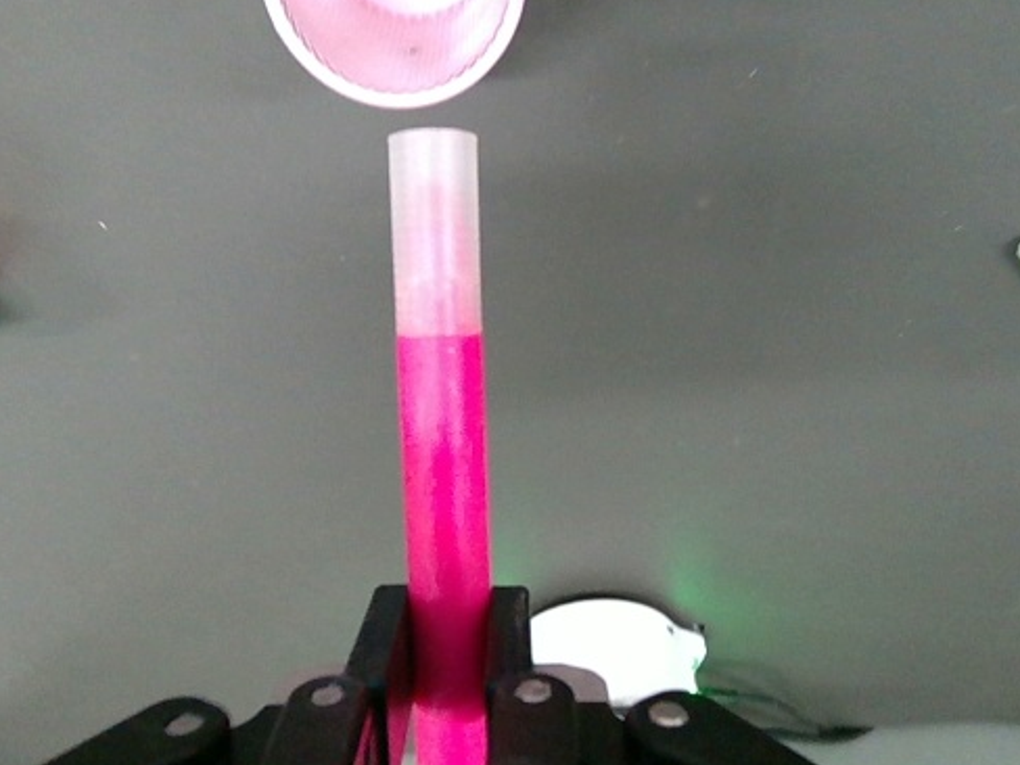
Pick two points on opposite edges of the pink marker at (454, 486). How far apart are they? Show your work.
Physical size: about 1.5 cm
Endpoints: (405, 488), (486, 485)
Size in pixels = sqrt((486 - 405)^2 + (488 - 485)^2) = 81 px
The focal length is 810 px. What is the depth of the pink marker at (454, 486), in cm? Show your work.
Depth = focal length * physical size / size in pixels = 810 * 1.5 / 81 = 15.0 cm
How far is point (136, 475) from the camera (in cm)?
55.4
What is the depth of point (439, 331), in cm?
14.1
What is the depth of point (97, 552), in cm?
60.4
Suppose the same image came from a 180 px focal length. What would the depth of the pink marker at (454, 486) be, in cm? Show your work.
Depth = focal length * physical size / size in pixels = 180 * 1.5 / 81 = 3.3 cm
